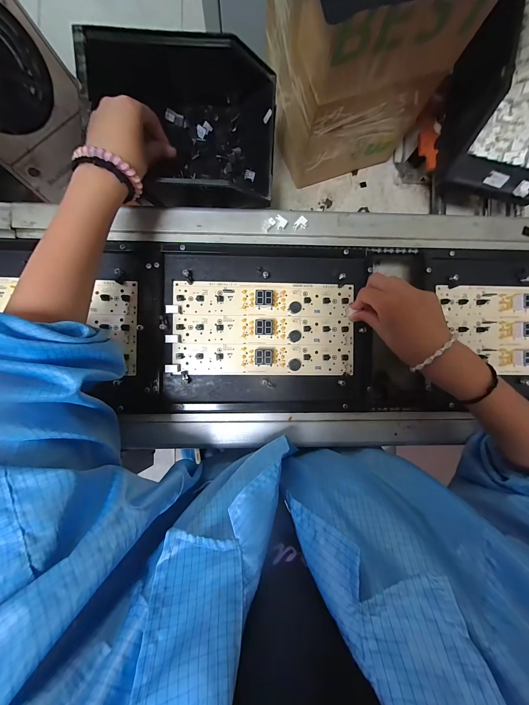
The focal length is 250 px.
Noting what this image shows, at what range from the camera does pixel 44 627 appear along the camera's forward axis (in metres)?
0.139

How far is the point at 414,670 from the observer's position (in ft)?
0.428

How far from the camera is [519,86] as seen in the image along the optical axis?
0.338 m

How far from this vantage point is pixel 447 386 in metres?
0.269

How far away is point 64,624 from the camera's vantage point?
0.145 meters

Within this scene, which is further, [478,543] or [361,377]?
[361,377]

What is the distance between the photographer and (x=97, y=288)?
1.146 ft

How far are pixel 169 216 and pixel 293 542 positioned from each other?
15.90 inches

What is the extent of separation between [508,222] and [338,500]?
0.447 meters

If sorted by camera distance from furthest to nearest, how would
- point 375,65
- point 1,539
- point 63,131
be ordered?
1. point 63,131
2. point 375,65
3. point 1,539

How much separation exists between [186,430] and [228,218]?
0.302 metres

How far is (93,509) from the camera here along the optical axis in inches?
8.27

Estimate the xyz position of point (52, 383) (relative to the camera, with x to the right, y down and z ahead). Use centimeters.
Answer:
(-16.9, 2.5, 20.0)

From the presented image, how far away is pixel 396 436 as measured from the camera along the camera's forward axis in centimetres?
35.7

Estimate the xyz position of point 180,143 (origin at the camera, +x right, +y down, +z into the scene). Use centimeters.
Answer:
(-12.6, -31.2, 37.3)

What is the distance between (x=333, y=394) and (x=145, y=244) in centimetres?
33.7

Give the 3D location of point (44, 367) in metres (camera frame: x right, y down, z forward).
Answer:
(-0.176, 0.012, 0.201)

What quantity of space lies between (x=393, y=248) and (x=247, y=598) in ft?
1.407

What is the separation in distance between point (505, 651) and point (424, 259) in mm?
392

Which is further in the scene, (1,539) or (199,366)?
(199,366)

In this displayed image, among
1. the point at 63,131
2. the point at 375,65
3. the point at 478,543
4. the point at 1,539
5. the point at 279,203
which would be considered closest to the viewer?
the point at 1,539

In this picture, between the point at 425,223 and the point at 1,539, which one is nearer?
the point at 1,539

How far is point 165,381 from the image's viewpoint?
1.163 feet
